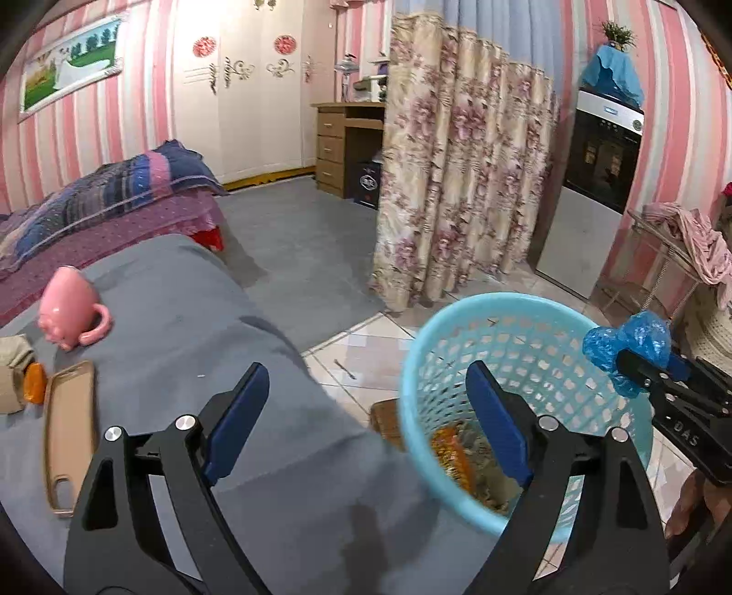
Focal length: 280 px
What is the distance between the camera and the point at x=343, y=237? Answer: 1.53 m
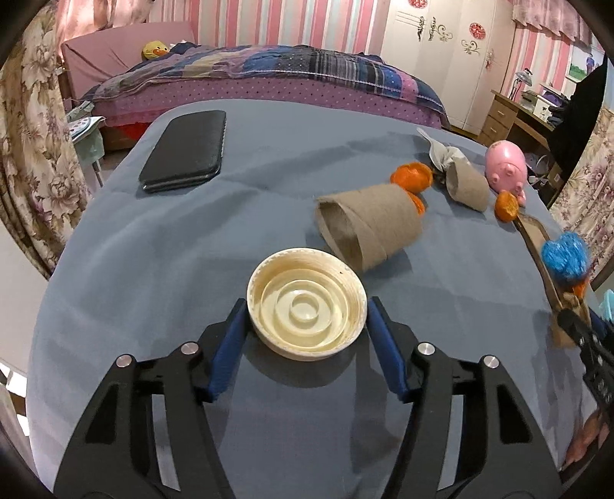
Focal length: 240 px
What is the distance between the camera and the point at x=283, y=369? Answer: 0.11 m
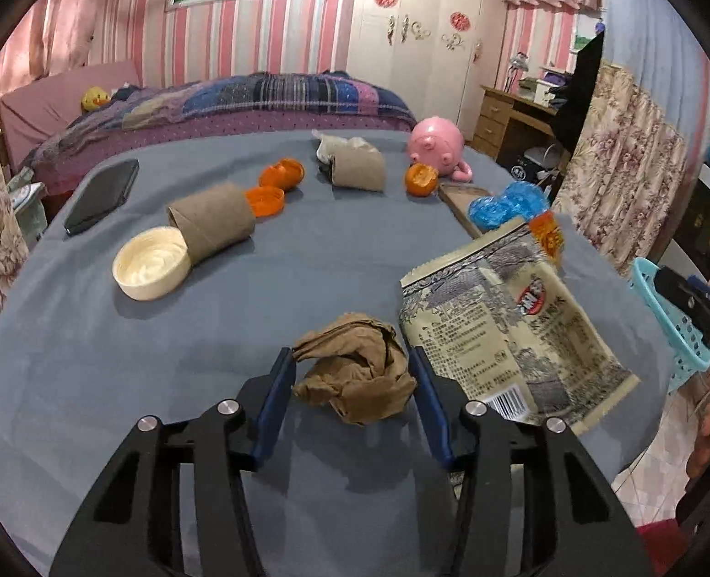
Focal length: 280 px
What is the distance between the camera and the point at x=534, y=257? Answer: 0.13 m
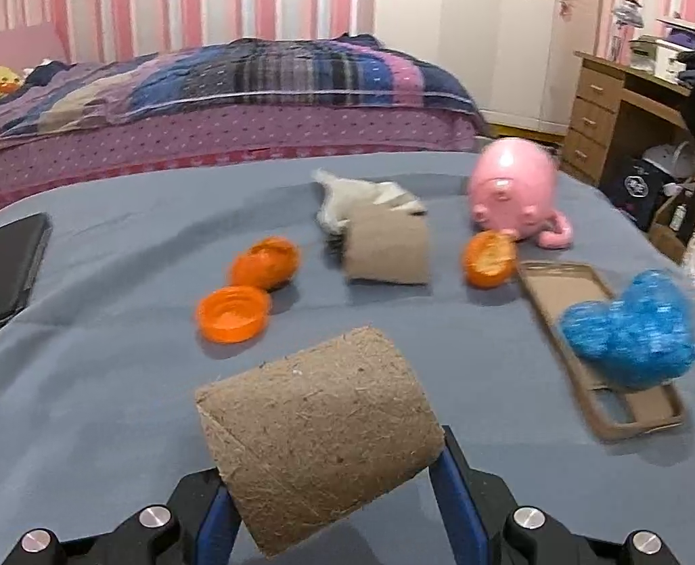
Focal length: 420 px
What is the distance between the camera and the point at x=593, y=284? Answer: 0.28 m
